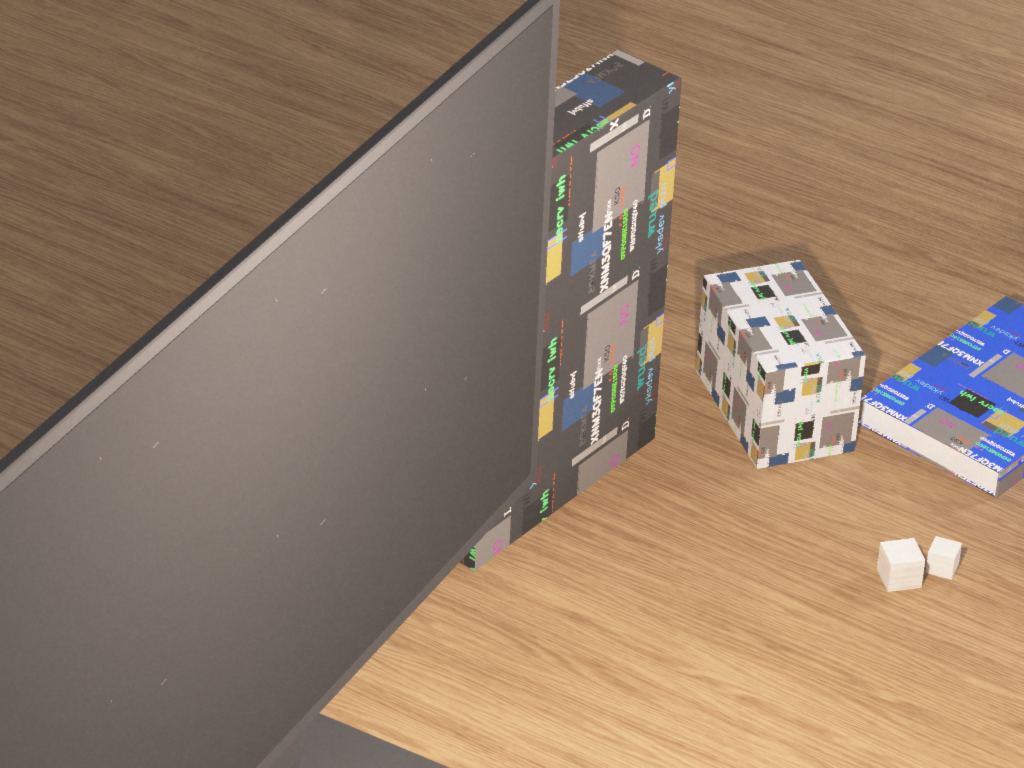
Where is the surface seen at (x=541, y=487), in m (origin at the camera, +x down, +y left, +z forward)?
(0.068, -0.019, 2.268)

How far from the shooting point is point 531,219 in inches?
80.17

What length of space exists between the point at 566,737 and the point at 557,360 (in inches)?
9.86

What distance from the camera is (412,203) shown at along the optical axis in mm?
1884

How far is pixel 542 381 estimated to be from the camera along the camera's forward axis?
2.212 meters

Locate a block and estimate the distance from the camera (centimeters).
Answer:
(900, 564), 223.1 centimeters

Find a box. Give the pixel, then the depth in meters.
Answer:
(779,363), 2.300 meters

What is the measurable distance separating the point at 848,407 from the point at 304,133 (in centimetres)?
54.6

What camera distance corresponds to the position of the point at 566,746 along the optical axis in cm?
211.4

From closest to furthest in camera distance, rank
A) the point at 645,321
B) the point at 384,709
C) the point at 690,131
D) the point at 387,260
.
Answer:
the point at 387,260 < the point at 384,709 < the point at 645,321 < the point at 690,131

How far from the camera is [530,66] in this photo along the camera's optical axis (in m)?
1.964

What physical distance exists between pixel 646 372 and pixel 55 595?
2.377ft

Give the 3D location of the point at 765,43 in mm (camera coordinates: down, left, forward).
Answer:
(-275, -204, 2791)

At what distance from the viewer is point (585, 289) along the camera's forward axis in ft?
7.238

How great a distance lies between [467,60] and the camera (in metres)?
1.895

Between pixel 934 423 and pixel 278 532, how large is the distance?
0.640 metres

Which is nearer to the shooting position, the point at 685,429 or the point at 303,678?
the point at 303,678

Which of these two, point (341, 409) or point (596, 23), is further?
point (596, 23)

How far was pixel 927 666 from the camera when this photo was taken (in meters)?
2.185
